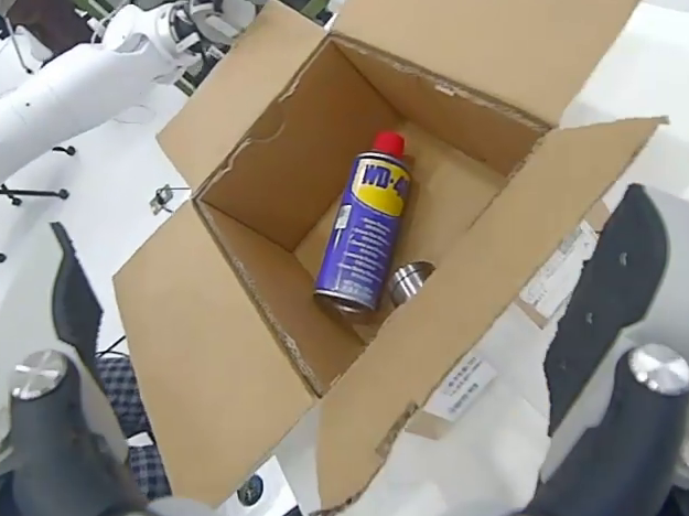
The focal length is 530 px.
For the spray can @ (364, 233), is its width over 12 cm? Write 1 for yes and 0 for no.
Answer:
0
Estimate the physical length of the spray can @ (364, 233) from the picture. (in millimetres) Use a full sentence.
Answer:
In the real world, the longest dimension of the spray can @ (364, 233) is about 198 mm.
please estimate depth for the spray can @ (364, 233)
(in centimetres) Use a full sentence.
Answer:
The depth of the spray can @ (364, 233) is 52.8 cm.
